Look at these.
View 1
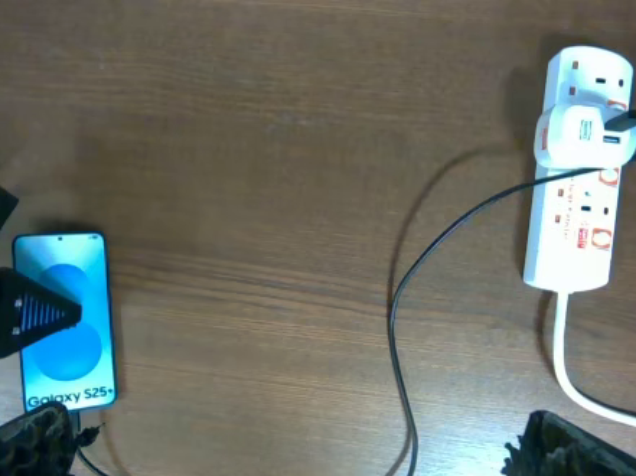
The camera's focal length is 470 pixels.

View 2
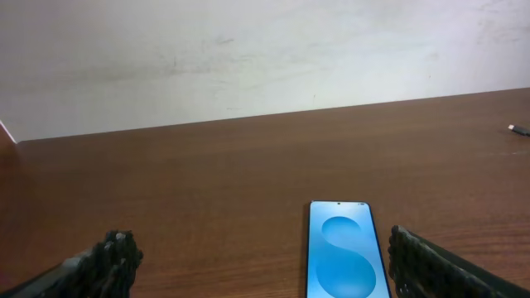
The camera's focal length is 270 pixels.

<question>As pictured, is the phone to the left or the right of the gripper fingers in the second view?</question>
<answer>right</answer>
